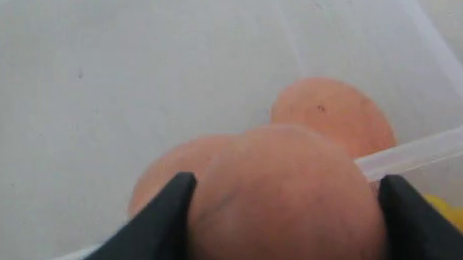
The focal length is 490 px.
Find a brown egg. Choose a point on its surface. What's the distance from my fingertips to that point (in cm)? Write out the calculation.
Where the fingertips would meet: pixel (289, 210), depth ≈ 12.0 cm
Brown egg: pixel (288, 236), depth ≈ 8.4 cm
Ahead = object depth - fingertip depth = 8.4 - 12.0 = -3.6 cm
Right of the fingertips ≈ 0.0 cm
Down from the fingertips ≈ -0.5 cm
Distance = √(ahead² + right² + down²) = √((-3.6)² + 0.0² + (-0.5)²) = 3.6 cm
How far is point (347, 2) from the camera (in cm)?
28.5
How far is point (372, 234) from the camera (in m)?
0.092
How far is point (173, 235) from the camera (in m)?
0.094
